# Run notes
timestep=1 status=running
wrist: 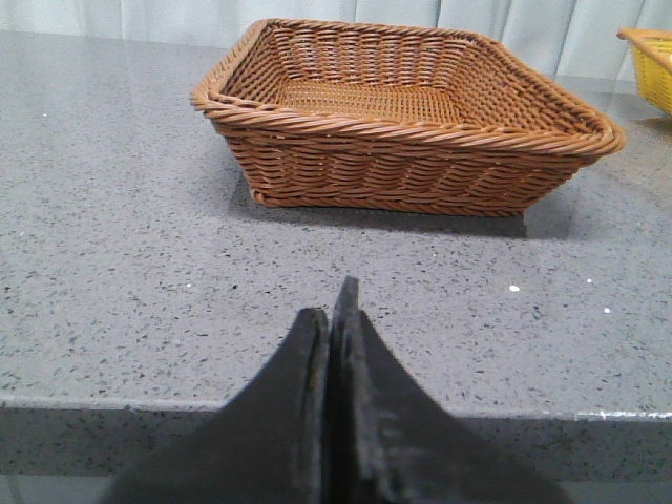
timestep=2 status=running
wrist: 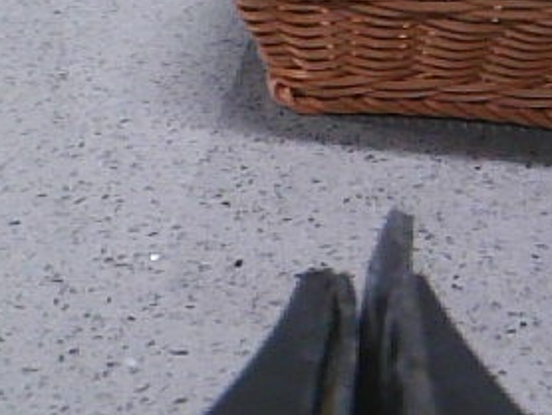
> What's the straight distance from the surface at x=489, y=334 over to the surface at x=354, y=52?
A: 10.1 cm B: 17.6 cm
A: 10.1 cm
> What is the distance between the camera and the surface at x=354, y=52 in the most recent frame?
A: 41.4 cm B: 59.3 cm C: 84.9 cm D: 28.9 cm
D: 28.9 cm
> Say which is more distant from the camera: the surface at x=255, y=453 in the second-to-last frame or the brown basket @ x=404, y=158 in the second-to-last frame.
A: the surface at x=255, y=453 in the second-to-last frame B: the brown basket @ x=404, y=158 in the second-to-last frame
B: the brown basket @ x=404, y=158 in the second-to-last frame
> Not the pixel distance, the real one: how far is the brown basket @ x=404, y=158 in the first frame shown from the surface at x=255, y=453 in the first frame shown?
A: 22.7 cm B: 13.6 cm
A: 22.7 cm
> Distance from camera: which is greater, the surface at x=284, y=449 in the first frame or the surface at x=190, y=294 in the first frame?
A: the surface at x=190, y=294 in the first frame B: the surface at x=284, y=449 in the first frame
A: the surface at x=190, y=294 in the first frame
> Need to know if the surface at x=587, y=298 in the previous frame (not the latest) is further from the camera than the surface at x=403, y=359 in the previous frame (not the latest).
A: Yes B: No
A: Yes
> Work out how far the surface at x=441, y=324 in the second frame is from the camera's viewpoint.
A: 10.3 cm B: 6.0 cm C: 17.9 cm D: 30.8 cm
A: 10.3 cm
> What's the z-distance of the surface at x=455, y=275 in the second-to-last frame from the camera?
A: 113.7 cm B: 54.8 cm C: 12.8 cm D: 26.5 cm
D: 26.5 cm
